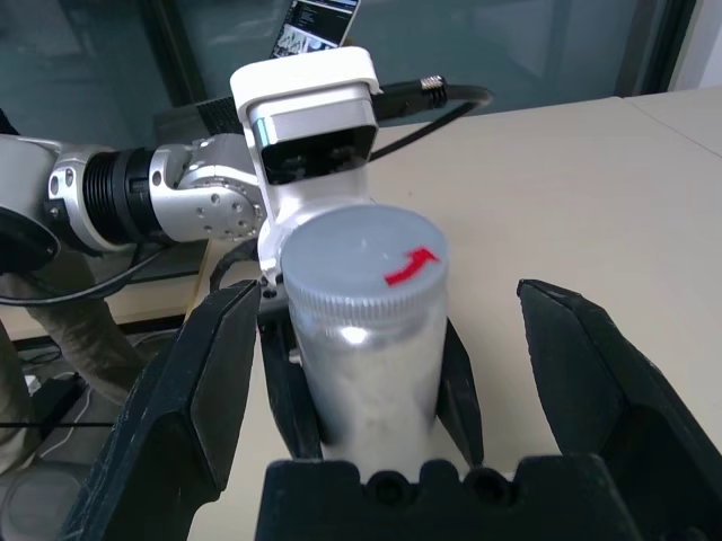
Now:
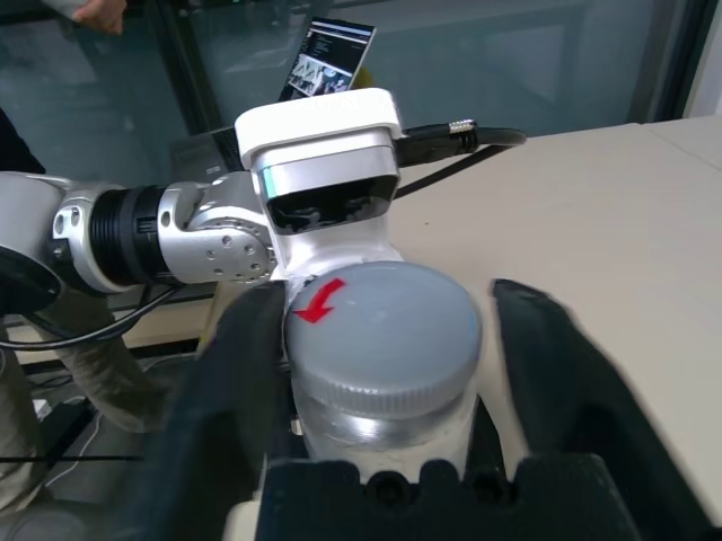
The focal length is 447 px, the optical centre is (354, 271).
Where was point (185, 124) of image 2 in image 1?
[169, 97]
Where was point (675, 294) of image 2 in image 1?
[645, 258]
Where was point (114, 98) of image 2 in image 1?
[95, 70]
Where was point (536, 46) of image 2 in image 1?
[523, 20]
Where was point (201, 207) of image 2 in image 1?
[190, 167]
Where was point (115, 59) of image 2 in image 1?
[95, 28]
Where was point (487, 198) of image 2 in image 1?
[471, 169]
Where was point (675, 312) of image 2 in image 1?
[644, 274]
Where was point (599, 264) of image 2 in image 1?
[575, 230]
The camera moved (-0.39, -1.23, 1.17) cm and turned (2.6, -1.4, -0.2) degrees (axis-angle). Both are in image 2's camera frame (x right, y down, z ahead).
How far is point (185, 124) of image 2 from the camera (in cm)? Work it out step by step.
Match in image 1: (169, 97)
Lens distortion: small
Without the rotation = (169, 97) rotated by (-2.6, 1.4, 0.2) degrees = (185, 121)
Disparity in y = 121 - 124 = -3 px, too small to triangulate
Depth ~ 122.1 cm
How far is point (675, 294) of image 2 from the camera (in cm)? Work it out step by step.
Match in image 1: (645, 258)
Lens distortion: small
Without the rotation = (645, 258) rotated by (-2.6, 1.4, 0.2) degrees = (661, 279)
Disparity in y = 279 - 294 = -15 px
Pixels from centre = 279 - 271 = 8 px
Depth = (focal length * move down - pixels from centre * move ahead) / disparity = (447 * (-1.23) - 8 * 1.17) / (-15) = (-549.81 - 9.36) / (-15) = -559.17 / (-15) = 37.3 cm
